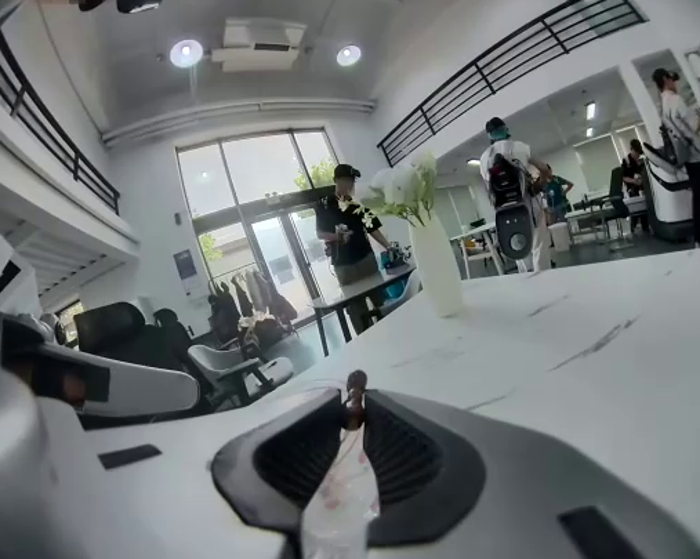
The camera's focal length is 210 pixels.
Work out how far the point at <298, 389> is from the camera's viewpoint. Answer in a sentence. The point at <298, 389> lies at roughly 0.31 meters from the camera.
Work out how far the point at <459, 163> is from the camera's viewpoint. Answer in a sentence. The point at <459, 163> lies at roughly 4.39 meters from the camera.
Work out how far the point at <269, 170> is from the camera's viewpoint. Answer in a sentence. The point at <269, 170> lies at roughly 4.12 meters from the camera.
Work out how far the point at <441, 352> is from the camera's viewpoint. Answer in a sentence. The point at <441, 352> lies at roughly 0.26 meters from the camera.
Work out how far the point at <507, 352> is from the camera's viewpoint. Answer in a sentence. The point at <507, 352> lies at roughly 0.20 meters from the camera.
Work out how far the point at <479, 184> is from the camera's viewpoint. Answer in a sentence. The point at <479, 184> lies at roughly 6.11 meters from the camera.
